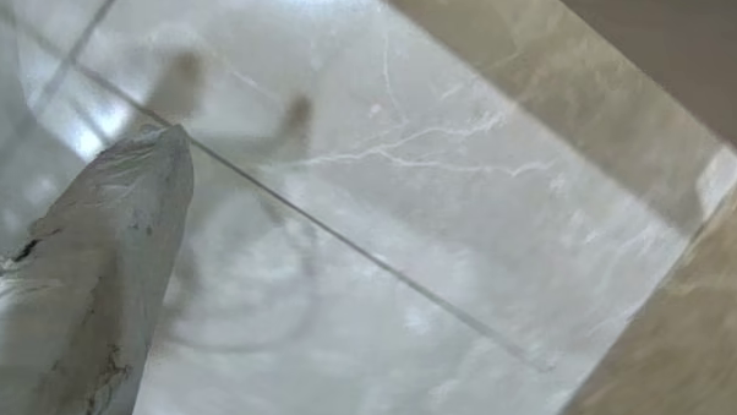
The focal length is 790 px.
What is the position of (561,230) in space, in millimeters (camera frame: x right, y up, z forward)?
(184, -22, 745)

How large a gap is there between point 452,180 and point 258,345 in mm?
232

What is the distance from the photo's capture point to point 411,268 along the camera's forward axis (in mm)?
733

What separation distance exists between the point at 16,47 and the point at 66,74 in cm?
4.1

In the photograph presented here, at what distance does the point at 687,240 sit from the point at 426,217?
268 millimetres

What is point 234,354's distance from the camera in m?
0.733

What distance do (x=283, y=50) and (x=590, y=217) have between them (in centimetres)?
32.6

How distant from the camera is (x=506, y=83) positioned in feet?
2.302

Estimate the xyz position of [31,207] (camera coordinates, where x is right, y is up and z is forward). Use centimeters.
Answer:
(-27.8, 0.0, 67.7)

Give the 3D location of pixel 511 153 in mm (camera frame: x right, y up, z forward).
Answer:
(131, 49, 719)

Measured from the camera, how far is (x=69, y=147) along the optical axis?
66.6 cm

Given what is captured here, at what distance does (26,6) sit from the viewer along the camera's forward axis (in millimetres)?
635

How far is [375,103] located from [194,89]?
0.152 metres

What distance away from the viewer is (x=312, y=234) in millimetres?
713

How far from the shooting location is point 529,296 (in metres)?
0.757

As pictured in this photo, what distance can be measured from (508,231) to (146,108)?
33.8cm

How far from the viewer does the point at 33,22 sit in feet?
2.093

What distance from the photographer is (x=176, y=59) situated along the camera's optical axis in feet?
2.163
